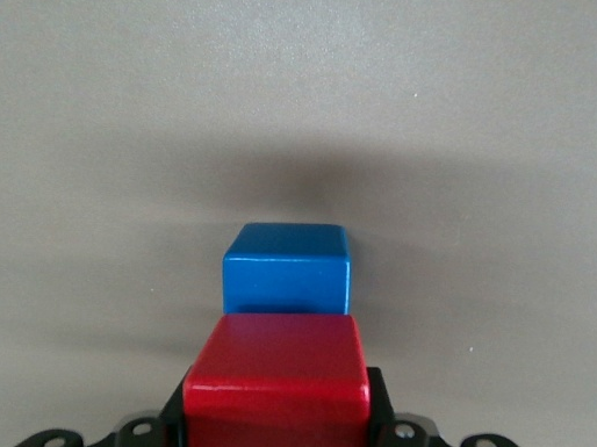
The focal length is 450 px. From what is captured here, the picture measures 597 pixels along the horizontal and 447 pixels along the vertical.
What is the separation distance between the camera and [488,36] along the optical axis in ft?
0.632

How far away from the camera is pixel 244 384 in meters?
0.124

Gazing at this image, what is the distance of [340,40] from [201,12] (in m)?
0.062

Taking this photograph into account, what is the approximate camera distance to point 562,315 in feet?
0.731

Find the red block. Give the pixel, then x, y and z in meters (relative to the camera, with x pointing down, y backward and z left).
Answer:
[278, 405], at (0.050, -0.124, 0.006)

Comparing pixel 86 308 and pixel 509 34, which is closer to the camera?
pixel 509 34

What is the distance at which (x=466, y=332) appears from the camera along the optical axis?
0.746ft

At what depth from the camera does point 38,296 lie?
0.767ft

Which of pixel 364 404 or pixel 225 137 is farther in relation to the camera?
pixel 225 137

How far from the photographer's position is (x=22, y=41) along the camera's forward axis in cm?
20.3

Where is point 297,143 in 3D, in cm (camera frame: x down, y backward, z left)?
(-3.7, -20.8, 0.0)

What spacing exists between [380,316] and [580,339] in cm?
10.6

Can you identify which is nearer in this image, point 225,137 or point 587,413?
point 225,137

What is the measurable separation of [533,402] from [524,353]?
0.102 ft

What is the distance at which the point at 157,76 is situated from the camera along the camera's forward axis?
8.03 inches

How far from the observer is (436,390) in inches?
9.31

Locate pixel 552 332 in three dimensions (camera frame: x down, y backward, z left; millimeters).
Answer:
(57, -225, -131)

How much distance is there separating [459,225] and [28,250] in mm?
213
